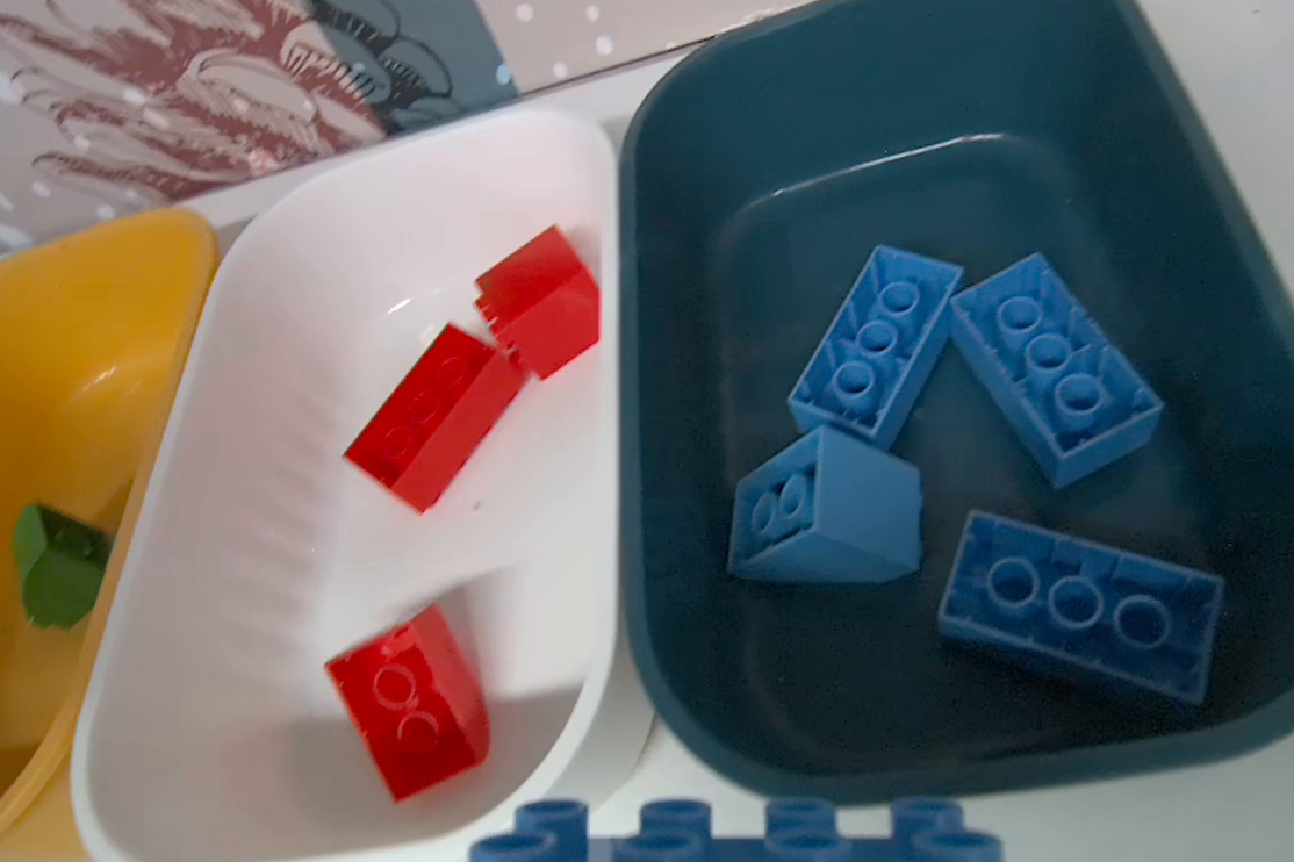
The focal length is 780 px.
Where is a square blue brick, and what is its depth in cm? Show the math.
Location: (1069, 389)
Opposite edges: (983, 282), (1117, 457)
Size in the image = sqrt((1117 - 983)^2 + (457 - 282)^2) = 220 px
True size: about 6.8 cm
Depth = focal length * true size / size in the image = 780 * 6.8 / 220 = 24.1 cm
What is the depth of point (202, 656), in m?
0.26
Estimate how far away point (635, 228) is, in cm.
24.7
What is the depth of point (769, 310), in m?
0.30
